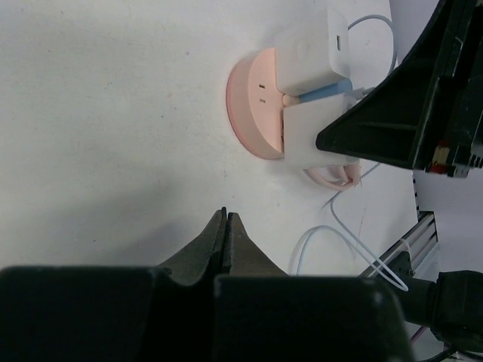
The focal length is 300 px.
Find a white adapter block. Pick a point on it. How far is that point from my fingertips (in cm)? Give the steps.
Where the fingertips would meet: at (228, 218), depth ≈ 14.9 cm
White adapter block: at (312, 48), depth ≈ 24.0 cm
Ahead = object depth - fingertip depth = 24.0 - 14.9 = 9.1 cm
Right of the fingertips ≈ 6.5 cm
Down from the fingertips ≈ -12.7 cm
Straight-line distance = sqrt(ahead^2 + right^2 + down^2) = sqrt(9.1^2 + 6.5^2 + (-12.7)^2) = 16.9 cm
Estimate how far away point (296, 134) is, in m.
0.26
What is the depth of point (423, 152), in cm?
17.3
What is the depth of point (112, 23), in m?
0.20
